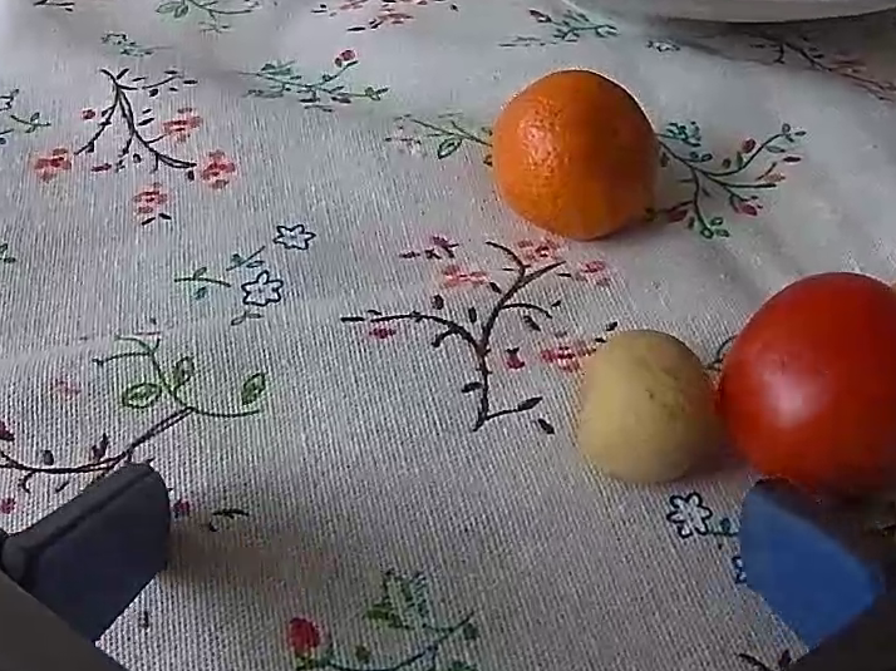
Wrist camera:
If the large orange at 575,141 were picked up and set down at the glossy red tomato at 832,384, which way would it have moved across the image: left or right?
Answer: Right
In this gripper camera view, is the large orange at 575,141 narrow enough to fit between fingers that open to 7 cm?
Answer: Yes
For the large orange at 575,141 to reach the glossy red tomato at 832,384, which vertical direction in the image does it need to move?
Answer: Down
